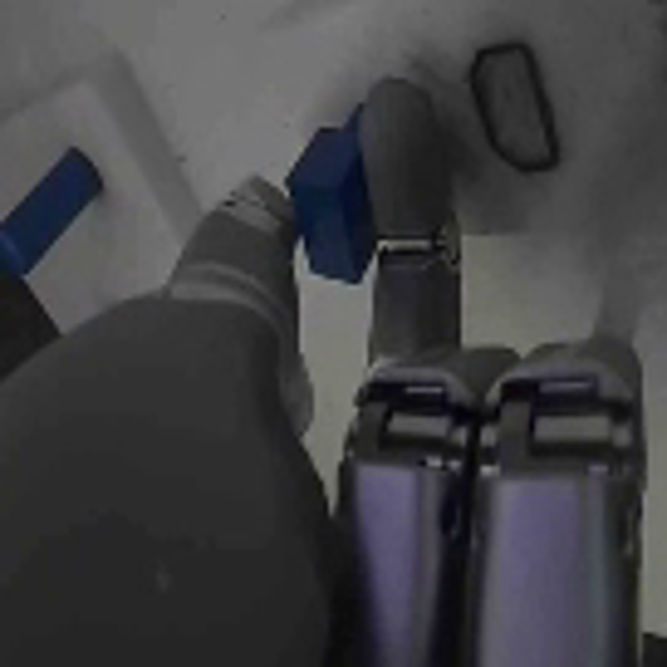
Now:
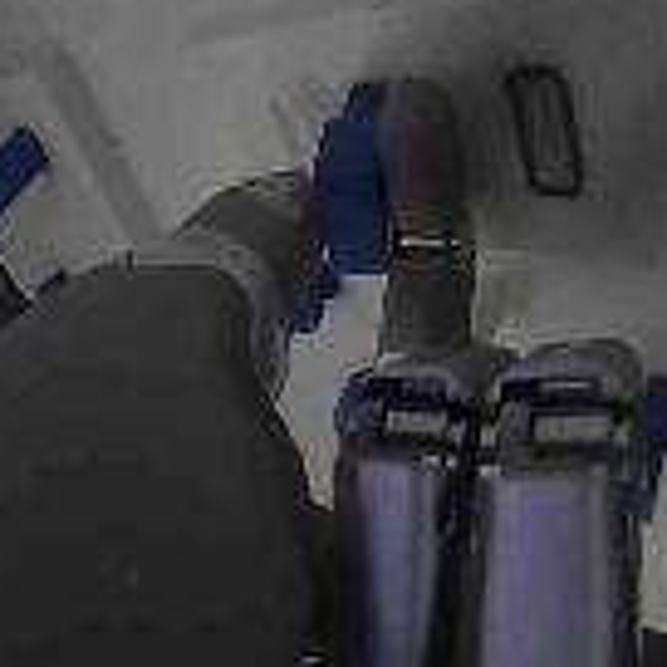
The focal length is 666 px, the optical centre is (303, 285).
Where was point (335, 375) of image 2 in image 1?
hidden
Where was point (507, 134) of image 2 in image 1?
[665, 88]
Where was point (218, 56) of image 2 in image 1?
[312, 34]
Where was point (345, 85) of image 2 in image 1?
[470, 50]
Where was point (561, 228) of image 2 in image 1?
out of view
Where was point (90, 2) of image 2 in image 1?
out of view
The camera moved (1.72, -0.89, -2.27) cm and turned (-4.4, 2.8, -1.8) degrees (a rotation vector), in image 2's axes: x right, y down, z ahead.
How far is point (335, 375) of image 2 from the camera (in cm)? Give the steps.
Match in image 1: hidden, so can't triangulate
Depth by eye ≈ 24.0 cm
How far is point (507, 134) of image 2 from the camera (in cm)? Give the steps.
Match in image 1: (665, 88)
Lens distortion: too large to triangulate
Depth by eye ≈ 12.4 cm
